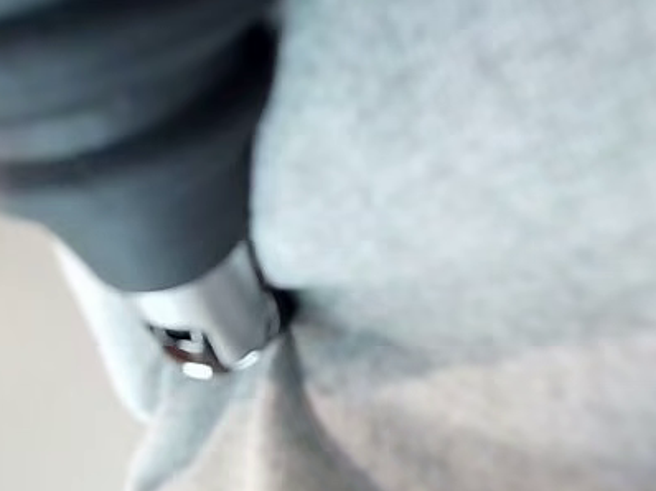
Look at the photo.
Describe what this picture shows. A blurry close-up shows a dark, rounded object with a shiny silver end against pale, creased fabric.
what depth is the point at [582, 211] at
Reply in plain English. From the lens, the point at [582, 211] is about 6.8 cm away.
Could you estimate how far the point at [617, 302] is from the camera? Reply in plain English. The range from the camera to the point at [617, 302] is 6.6 cm.
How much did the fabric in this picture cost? Can't tell from the photo.
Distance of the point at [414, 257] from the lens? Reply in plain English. The distance from the camera to the point at [414, 257] comes out to 8.9 cm.
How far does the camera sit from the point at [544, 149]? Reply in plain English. In this image, the depth of the point at [544, 149] is roughly 7.6 cm.
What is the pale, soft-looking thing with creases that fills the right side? A piece of fabric
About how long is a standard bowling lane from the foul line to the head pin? It is about 18 metres, or 60 feet, long.
